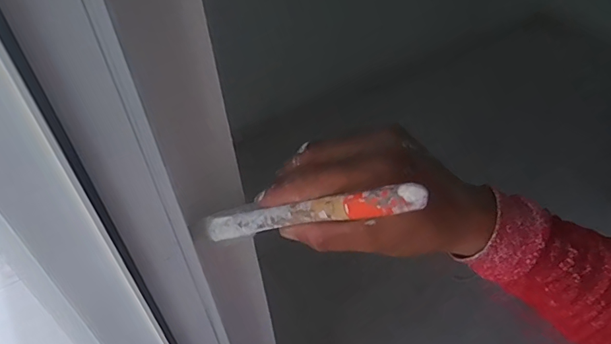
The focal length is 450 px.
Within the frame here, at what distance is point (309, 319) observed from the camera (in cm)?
134.5

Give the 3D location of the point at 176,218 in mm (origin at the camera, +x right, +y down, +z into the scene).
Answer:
(-77, 29, 281)

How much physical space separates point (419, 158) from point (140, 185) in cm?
16.3

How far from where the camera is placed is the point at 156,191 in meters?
0.263

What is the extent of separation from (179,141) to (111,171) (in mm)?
69

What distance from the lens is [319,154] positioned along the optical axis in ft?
0.911

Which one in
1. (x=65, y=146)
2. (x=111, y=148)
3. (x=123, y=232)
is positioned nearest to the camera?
(x=65, y=146)

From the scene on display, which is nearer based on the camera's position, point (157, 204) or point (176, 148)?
point (157, 204)

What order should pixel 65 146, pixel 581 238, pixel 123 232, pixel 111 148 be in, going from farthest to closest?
1. pixel 581 238
2. pixel 123 232
3. pixel 111 148
4. pixel 65 146

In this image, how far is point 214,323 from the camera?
35.9 cm

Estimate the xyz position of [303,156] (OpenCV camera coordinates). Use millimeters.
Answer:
(0, -9, 284)

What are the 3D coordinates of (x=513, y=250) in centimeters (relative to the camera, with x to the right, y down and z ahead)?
(13.4, 5.1, 27.8)

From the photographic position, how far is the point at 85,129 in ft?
0.730

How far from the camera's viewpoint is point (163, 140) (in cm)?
29.7

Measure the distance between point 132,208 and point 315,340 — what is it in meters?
1.181

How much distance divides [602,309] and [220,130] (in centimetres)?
29.6

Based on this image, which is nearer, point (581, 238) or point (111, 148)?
point (111, 148)

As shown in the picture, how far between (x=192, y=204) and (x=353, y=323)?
1117 mm

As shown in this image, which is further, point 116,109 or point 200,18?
point 200,18

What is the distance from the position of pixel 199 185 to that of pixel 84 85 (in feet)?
0.415

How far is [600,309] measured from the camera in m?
0.295

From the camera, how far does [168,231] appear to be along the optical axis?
0.281m

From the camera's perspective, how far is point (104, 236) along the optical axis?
0.802 ft
